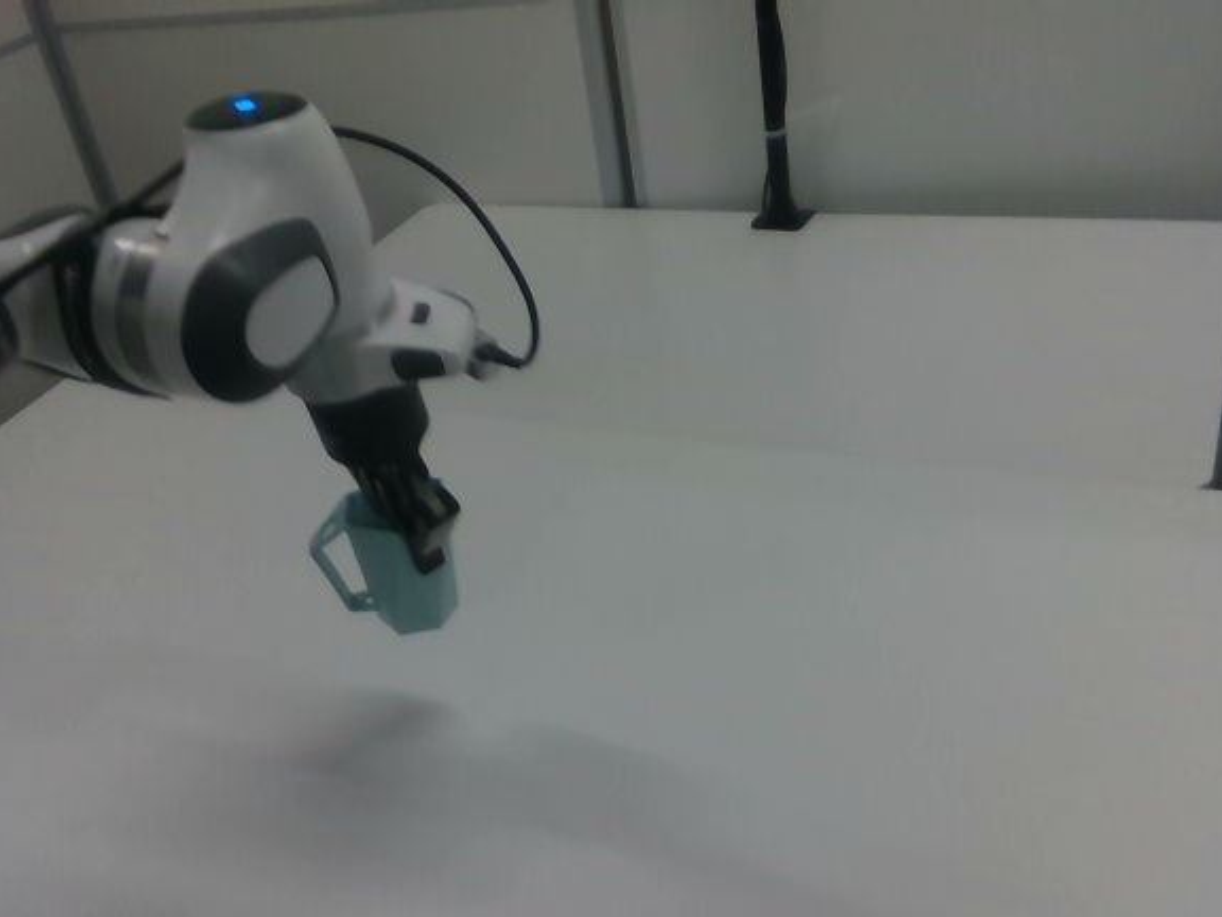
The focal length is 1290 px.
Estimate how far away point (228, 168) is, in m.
0.694
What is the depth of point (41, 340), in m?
0.714
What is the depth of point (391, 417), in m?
0.831
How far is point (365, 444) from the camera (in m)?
0.836
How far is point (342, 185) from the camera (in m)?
0.741
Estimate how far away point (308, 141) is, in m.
0.715
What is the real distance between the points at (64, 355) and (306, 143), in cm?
18.0
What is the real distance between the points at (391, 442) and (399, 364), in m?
0.068
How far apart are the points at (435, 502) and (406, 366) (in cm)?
10.6
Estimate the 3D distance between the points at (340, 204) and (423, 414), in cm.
16.7
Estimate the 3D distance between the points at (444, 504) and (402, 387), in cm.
8.4
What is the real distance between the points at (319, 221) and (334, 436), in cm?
15.8
